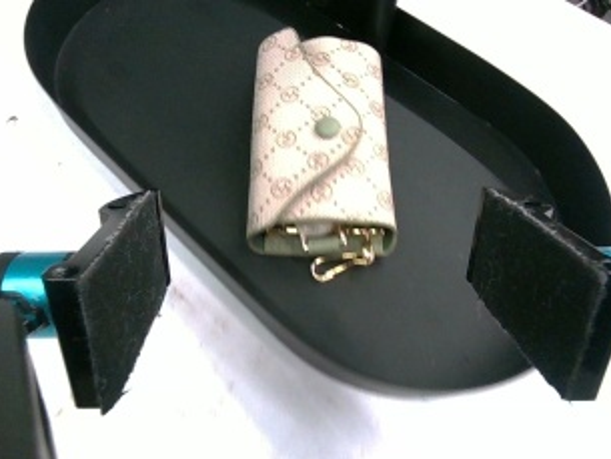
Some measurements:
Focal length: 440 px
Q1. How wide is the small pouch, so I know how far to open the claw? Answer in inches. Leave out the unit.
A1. 2.2

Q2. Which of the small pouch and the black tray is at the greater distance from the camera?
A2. black tray

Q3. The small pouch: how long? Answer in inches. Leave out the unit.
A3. 4.4

